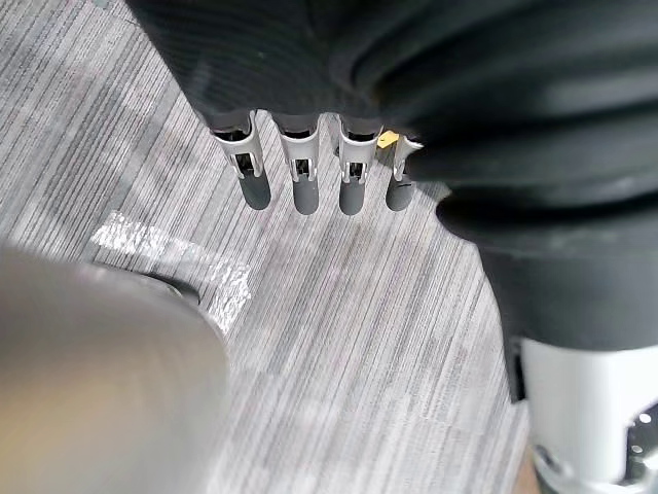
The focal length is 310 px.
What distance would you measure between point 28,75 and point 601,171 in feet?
2.220

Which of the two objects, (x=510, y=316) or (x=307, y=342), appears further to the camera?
(x=307, y=342)

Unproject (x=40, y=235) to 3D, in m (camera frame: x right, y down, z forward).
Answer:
(-0.433, -0.031, 0.449)

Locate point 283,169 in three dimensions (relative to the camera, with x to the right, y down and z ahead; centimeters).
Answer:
(-10.2, -16.3, 58.0)

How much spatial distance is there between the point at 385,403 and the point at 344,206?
24.10 inches

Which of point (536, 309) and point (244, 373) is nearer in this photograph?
point (536, 309)

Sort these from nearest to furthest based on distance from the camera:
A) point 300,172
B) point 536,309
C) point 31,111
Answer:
point 536,309, point 300,172, point 31,111

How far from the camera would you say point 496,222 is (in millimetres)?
51

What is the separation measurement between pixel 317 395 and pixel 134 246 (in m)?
0.423

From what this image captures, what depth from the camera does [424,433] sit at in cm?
72.2

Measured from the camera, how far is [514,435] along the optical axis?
0.862 m

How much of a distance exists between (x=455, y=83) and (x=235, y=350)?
573mm

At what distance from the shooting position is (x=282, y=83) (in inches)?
2.87

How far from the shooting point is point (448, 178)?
5.5cm

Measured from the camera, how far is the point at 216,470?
536 millimetres

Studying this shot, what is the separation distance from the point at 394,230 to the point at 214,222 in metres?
0.367

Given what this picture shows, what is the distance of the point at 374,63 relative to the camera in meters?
0.054

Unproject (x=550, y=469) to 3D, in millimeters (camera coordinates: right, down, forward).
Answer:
(45, 45, 65)

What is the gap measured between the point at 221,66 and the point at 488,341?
0.892 meters

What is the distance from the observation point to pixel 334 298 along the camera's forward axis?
2.047 ft

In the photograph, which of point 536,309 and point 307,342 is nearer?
point 536,309

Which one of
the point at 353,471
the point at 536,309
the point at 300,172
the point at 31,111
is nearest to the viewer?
the point at 536,309

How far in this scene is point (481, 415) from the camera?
80.2 cm
